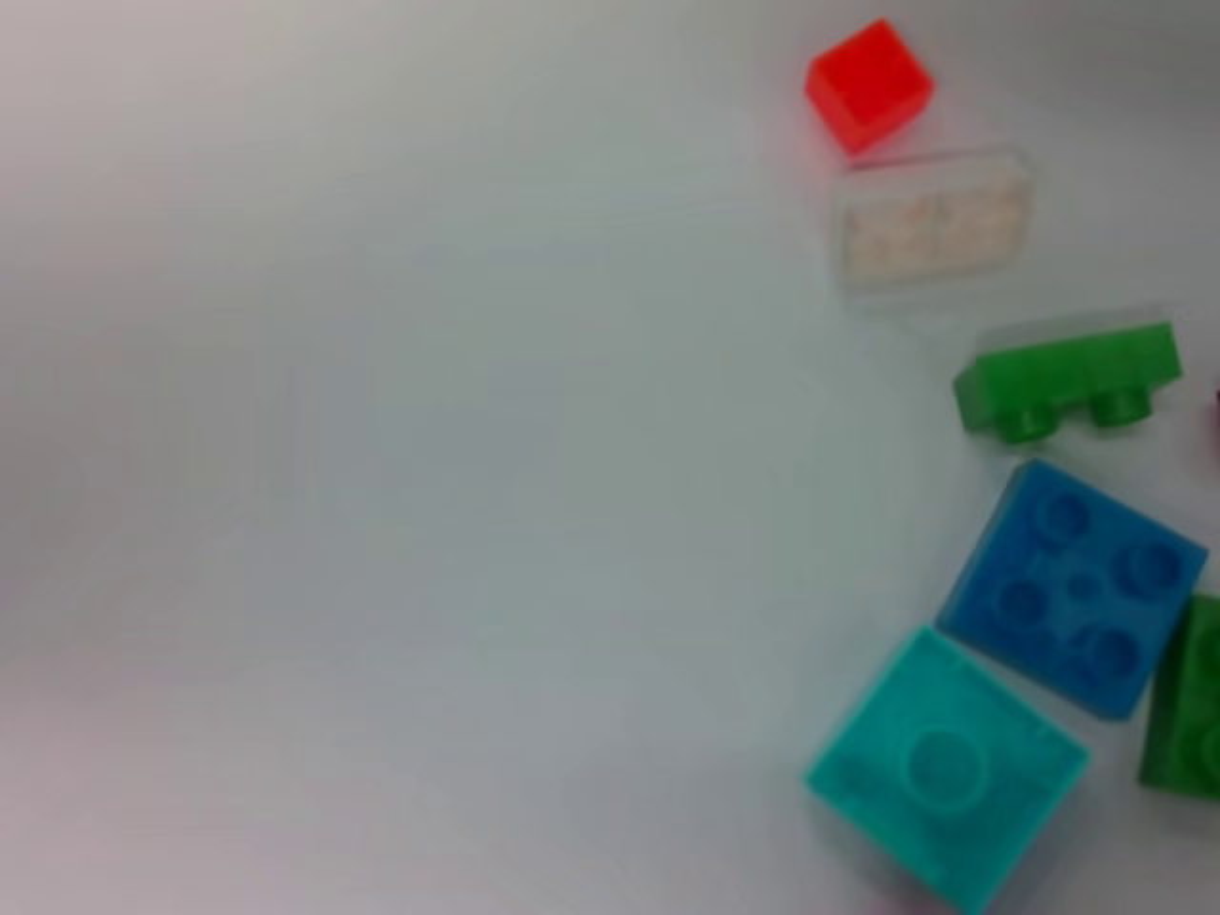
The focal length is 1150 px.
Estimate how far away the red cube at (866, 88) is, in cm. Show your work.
True size ≈ 1.8 cm
Edge pixels: (835, 47), (899, 130)
Size in the image = √((899 - 835)² + (130 - 47)²) = 105 px
Distance from the camera = focal length · true size / size in the image = 1150 · 1.8 / 105 = 19.7 cm
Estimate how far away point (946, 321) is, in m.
0.203
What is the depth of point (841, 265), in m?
0.202
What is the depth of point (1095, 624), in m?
0.183
